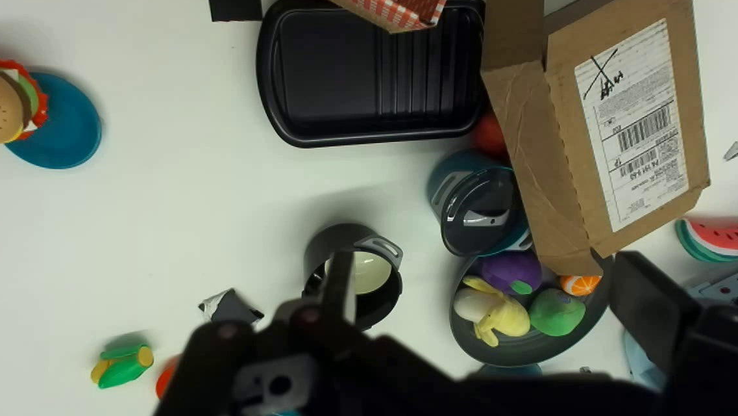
Q: What's the range from the camera to the black pot at (380, 303)? If it isn't there, say "None".
A: 59.3 centimetres
Q: What is the Euclidean distance between point (224, 236) and point (300, 220)?
A: 9.3 centimetres
Q: Relative to the camera, is point (524, 73) farther off than point (52, 218)?
A: No
Q: depth of the blue pot
If it isn't there, say "None".
A: 53.3 centimetres
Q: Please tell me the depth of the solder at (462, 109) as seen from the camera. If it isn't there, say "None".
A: None
